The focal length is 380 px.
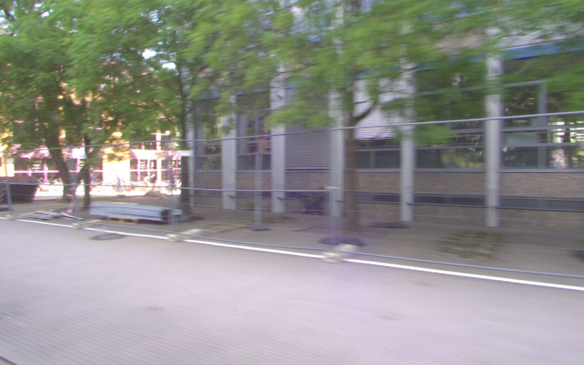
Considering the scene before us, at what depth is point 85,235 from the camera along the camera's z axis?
855cm

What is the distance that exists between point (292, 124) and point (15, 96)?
12.1m

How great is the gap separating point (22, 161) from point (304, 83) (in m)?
12.0

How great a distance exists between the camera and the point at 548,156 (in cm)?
1160

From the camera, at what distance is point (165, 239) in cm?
798

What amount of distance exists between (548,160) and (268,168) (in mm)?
10350

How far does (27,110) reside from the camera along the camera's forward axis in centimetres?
1096

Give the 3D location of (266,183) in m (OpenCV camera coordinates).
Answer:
(-1.15, 0.05, 16.80)

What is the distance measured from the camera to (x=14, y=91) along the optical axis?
35.5 ft

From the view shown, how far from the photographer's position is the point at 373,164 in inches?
568

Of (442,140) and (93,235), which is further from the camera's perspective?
(93,235)

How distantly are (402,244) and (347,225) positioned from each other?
73.3 inches

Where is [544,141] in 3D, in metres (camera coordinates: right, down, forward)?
(7.76, -1.21, 11.63)

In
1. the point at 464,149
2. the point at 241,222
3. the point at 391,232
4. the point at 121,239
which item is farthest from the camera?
the point at 464,149

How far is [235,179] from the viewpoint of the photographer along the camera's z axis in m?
17.7

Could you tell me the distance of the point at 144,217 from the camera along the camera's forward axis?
32.6 feet

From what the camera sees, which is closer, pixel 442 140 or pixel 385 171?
pixel 442 140

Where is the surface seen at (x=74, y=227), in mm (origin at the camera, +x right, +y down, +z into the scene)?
(-5426, 1063, 9447)

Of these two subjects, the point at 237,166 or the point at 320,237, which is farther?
the point at 237,166

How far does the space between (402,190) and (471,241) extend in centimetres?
575

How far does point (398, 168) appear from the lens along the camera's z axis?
45.7 feet

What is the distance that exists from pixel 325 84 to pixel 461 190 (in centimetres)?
878

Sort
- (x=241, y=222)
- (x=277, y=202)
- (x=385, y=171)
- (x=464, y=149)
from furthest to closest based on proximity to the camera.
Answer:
(x=277, y=202) → (x=385, y=171) → (x=464, y=149) → (x=241, y=222)
